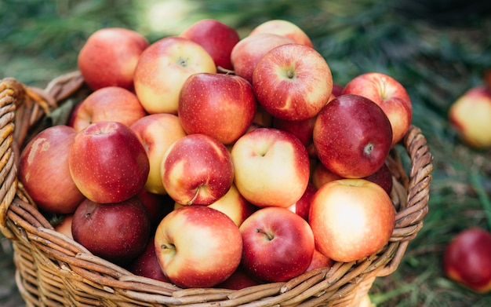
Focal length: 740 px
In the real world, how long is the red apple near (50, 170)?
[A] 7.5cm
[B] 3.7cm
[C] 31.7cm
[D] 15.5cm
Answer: A
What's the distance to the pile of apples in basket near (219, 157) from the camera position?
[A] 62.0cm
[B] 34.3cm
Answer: A
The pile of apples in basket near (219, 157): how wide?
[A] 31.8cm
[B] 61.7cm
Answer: A
